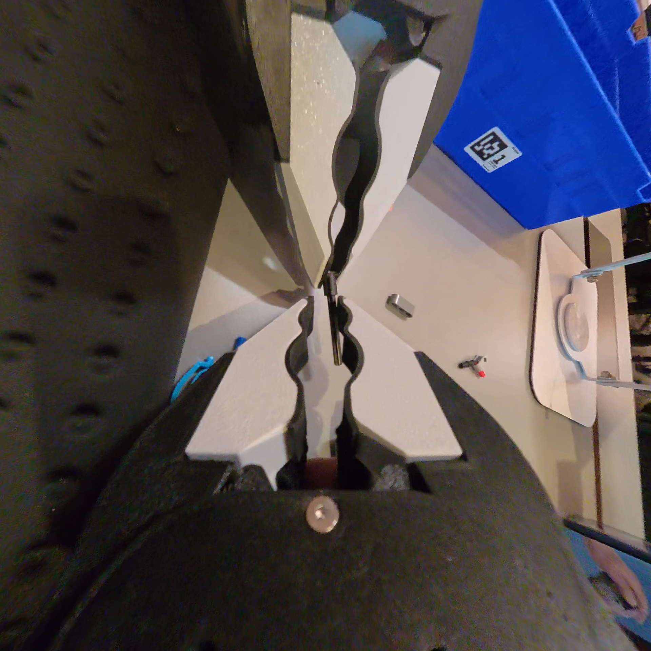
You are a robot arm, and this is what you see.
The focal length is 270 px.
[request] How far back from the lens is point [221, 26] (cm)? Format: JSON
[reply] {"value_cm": 14.3}
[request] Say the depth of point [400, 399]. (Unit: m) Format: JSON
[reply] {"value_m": 0.077}
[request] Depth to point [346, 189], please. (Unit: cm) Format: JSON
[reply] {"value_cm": 15.0}
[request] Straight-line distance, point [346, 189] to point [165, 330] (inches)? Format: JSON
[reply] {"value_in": 4.6}
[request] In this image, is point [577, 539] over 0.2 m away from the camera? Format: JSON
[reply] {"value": true}
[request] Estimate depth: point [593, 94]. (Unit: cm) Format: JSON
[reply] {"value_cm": 18.3}
